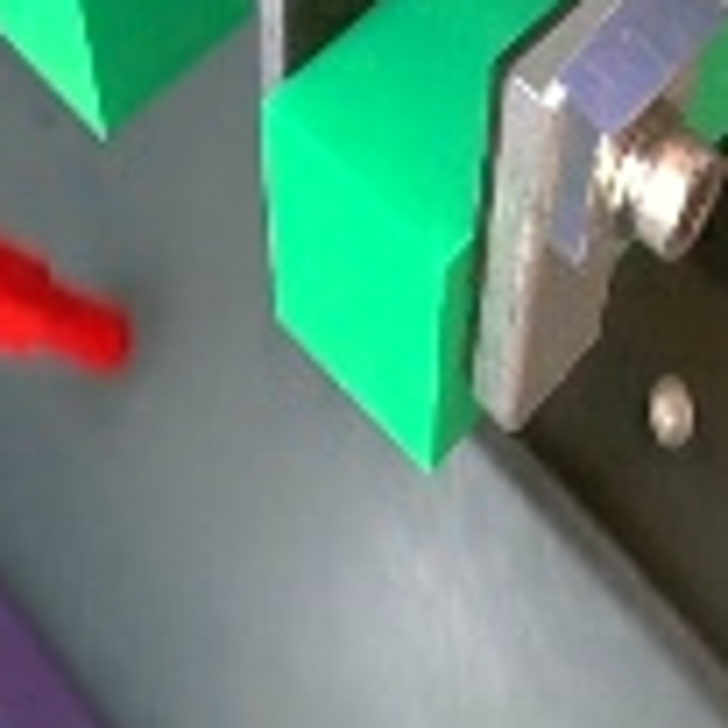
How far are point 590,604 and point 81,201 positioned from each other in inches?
6.84

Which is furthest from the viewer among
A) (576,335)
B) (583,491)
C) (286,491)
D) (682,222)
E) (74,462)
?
(74,462)

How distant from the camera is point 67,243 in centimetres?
33.5

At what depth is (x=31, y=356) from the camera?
33.5 cm

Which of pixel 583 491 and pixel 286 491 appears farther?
pixel 286 491

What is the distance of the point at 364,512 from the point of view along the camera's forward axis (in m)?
0.298

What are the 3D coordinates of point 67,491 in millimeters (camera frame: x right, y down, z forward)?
(-88, 29, 327)

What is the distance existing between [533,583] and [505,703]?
0.024 meters

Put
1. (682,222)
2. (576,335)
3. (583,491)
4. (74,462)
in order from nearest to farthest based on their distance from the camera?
(682,222)
(576,335)
(583,491)
(74,462)

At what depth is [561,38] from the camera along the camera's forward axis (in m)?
0.120

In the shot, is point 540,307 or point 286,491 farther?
point 286,491

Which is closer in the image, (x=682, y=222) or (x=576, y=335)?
(x=682, y=222)

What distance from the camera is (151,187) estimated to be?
1.078 ft

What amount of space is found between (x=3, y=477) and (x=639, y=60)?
0.264 metres

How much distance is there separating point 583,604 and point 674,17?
179mm

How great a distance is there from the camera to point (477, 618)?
0.286m

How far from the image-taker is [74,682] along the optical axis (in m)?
0.319

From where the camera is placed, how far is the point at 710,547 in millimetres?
264

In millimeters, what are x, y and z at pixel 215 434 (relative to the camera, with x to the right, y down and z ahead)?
(-42, 15, 314)

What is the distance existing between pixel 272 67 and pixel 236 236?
16.9 centimetres

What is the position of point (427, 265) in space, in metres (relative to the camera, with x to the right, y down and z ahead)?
(0.008, -0.009, 0.134)

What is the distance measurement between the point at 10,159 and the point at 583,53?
0.266 m

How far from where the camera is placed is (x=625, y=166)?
0.114m
